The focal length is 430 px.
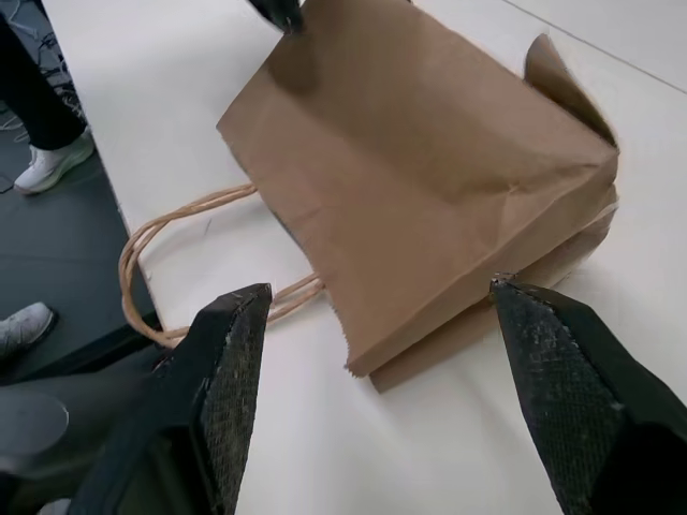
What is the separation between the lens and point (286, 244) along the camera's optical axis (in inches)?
9.47

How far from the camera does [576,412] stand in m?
0.068

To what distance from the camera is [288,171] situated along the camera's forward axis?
246 mm

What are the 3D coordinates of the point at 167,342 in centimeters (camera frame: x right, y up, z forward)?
(-8.5, -4.2, 20.8)

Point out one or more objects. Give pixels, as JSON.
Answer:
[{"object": "bag", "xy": [429, 182]}]

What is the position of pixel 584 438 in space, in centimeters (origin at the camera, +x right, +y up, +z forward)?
(3.8, -2.8, 6.6)

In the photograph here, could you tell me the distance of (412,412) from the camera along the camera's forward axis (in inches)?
7.07

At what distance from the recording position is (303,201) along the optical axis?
23.5cm

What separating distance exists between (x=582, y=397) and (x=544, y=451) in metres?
0.018

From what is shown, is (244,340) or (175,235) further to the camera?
(175,235)

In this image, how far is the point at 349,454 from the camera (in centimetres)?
17.2

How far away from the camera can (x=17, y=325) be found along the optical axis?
40.56 inches

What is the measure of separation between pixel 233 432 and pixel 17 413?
0.340 m

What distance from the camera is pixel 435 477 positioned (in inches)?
6.41

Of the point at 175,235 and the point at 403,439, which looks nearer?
the point at 403,439

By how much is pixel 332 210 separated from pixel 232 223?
7.0cm

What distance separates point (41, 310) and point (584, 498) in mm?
1294

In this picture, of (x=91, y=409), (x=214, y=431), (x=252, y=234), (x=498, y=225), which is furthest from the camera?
(x=91, y=409)
